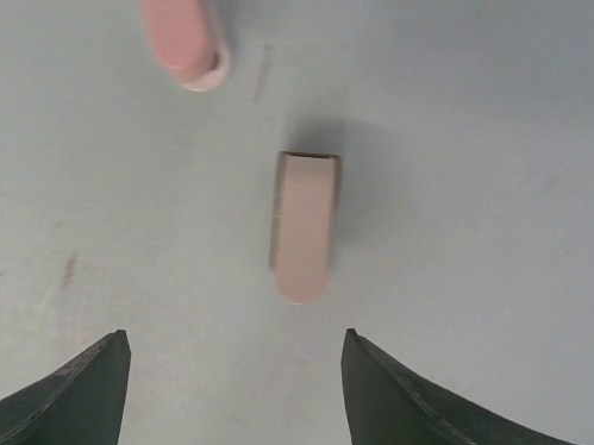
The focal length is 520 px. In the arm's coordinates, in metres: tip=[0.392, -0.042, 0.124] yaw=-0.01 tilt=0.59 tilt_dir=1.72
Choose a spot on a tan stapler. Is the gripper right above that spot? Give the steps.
Tan stapler: at (305, 224)
Going straight down, the gripper lands at: (261, 249)
Gap right in the image: about 0.021 m
Gap up in the image: about 0.020 m
Image right, in the arm's axes = (cos(yaw), sin(yaw)) = (cos(-0.01), sin(-0.01)) = (1.000, -0.010)
Image up, in the arm's axes = (-sin(yaw), cos(yaw)) = (0.010, 1.000)
Move = gap right * image right + gap up * image up = 0.021 * (1.000, -0.010) + 0.020 * (0.010, 1.000) = (0.021, 0.020) m
Goal = tip + move = (0.392, -0.042) + (0.021, 0.020) = (0.413, -0.022) m
Length of the move = sqrt(0.021^2 + 0.020^2) = 0.029 m
Lined up (within 0.02 m)? 0.029 >= 0.02, so no
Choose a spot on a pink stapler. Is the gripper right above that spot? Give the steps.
Pink stapler: at (181, 36)
Going straight down, the gripper lands at: (261, 249)
Gap right in the image: about -0.027 m
Gap up in the image: about 0.092 m
Image right, in the arm's axes = (cos(yaw), sin(yaw)) = (cos(-0.01), sin(-0.01)) = (1.000, -0.010)
Image up, in the arm's axes = (-sin(yaw), cos(yaw)) = (0.010, 1.000)
Move = gap right * image right + gap up * image up = -0.027 * (1.000, -0.010) + 0.092 * (0.010, 1.000) = (-0.026, 0.092) m
Goal = tip + move = (0.392, -0.042) + (-0.026, 0.092) = (0.366, 0.050) m
Length of the move = sqrt((-0.026)^2 + 0.092^2) = 0.096 m
Lined up (within 0.02 m)? 0.096 >= 0.02, so no
